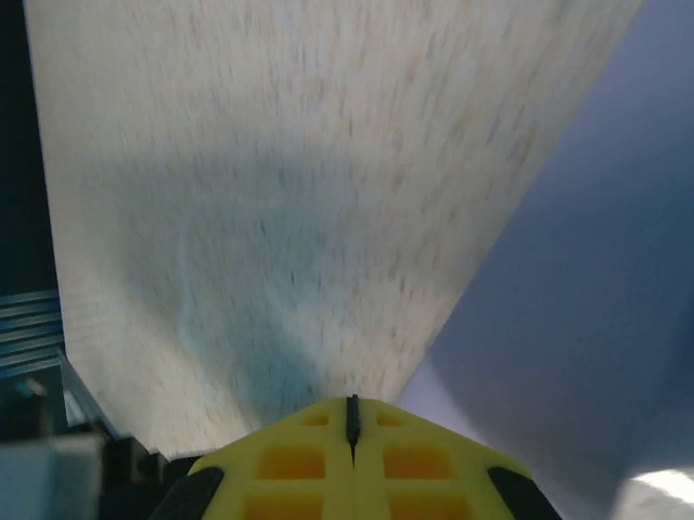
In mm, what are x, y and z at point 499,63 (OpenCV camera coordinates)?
(38, -50, 106)

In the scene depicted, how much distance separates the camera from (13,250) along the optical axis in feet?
1.908

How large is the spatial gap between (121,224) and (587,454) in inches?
13.91

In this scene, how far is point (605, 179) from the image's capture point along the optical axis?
0.302 ft

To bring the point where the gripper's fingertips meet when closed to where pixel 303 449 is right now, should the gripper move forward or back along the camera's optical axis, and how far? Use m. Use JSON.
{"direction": "back", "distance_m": 0.023}

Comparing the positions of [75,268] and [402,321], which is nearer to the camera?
[402,321]

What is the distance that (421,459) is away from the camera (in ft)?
0.231

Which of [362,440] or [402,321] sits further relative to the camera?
[402,321]

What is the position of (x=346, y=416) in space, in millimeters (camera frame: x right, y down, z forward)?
(0, 29, 80)

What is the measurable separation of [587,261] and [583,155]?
0.079 ft

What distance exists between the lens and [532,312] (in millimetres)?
108

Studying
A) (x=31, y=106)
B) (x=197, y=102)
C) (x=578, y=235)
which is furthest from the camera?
(x=31, y=106)

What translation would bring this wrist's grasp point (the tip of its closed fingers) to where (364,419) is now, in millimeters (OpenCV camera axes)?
(2, -6, -14)

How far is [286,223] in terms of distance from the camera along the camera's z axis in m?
0.180

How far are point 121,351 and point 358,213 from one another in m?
0.342

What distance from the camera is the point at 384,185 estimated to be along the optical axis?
138mm

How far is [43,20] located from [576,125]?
0.571 meters

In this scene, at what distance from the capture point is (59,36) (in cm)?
41.6

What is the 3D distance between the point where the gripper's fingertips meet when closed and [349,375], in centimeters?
7.0

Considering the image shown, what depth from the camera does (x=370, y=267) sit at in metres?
0.147

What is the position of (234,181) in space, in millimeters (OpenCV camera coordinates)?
(-55, -40, 206)

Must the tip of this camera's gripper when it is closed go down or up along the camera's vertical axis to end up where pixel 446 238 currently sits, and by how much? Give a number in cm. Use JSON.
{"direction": "up", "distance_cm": 4.2}

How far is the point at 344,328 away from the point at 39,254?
622 millimetres

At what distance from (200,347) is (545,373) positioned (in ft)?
0.693

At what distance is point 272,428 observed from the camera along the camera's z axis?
0.247 ft

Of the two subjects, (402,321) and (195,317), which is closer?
(402,321)

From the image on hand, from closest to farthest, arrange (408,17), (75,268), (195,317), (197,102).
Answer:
(408,17) → (197,102) → (195,317) → (75,268)
